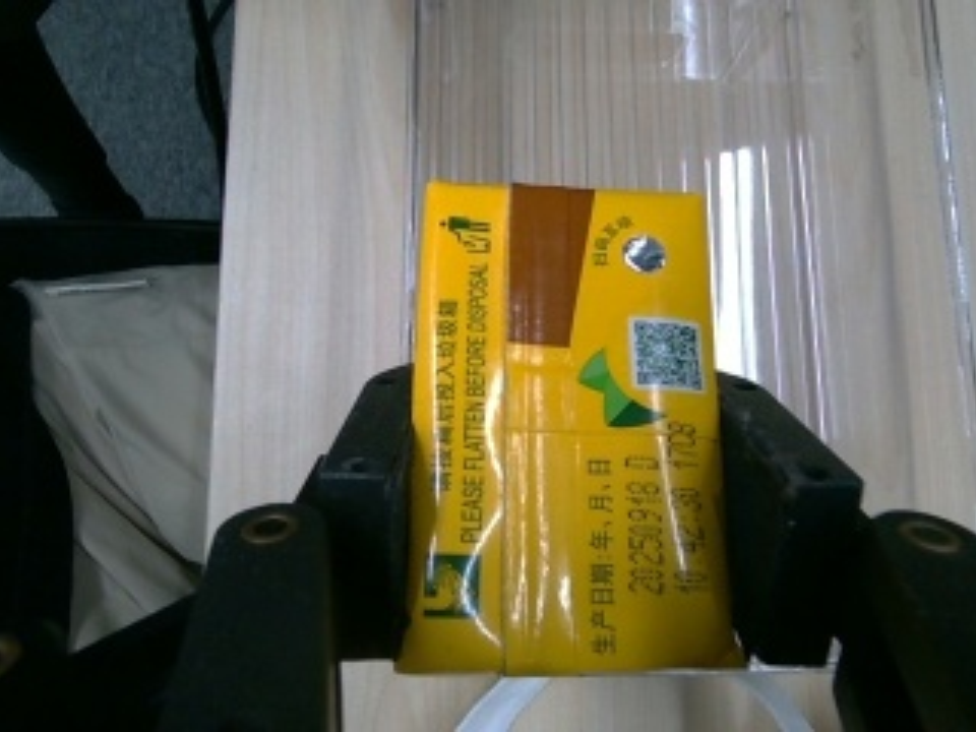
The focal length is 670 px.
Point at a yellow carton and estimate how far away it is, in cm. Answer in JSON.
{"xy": [568, 568], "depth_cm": 7.9}
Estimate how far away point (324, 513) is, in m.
0.070
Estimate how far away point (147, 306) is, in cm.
34.7
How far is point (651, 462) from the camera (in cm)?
8.2
